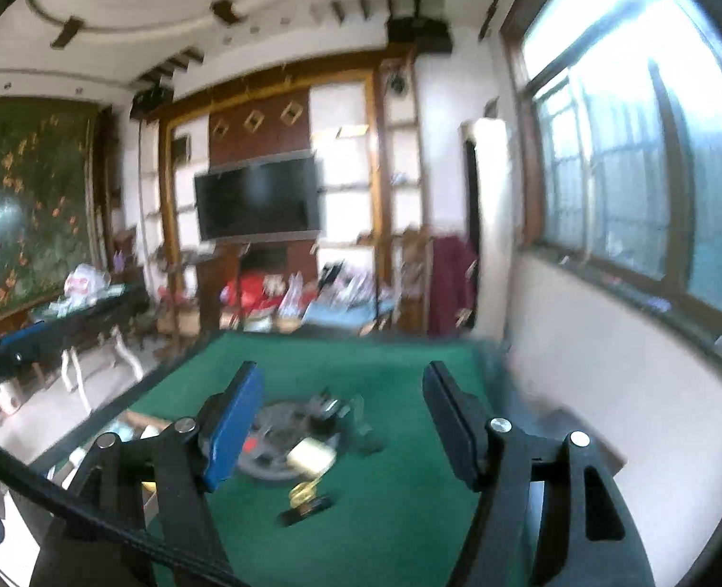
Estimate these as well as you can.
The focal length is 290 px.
**Question:** How far into the scene is the cardboard box at (138,420), counting from the camera, in metres? No need to be exact.
**Answer:** I'd say 0.4 m.

**Question:** How far into the scene is the spot at pixel (229,122), counting from the camera, in metres? No need to be exact.
**Answer:** Roughly 2.2 m.

**Question:** Estimate the distance that separates the spot at pixel (253,141) and the cardboard box at (138,420). (Unit: metres) No need to be exact.
**Answer:** My estimate is 2.4 m.

**Question:** Quick check: how far is the spot at pixel (526,90) from the spot at pixel (473,90), in metres? No need to be exact.
**Answer:** It's about 0.5 m.

**Question:** Compare the depth of the spot at pixel (526,90) and the spot at pixel (259,482); which is closer to the camera?
**Answer:** Closer: the spot at pixel (259,482)

